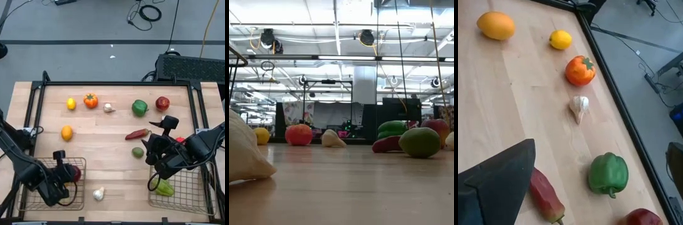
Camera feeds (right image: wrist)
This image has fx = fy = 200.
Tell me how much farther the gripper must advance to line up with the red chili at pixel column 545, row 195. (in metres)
0.173
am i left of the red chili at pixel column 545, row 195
No
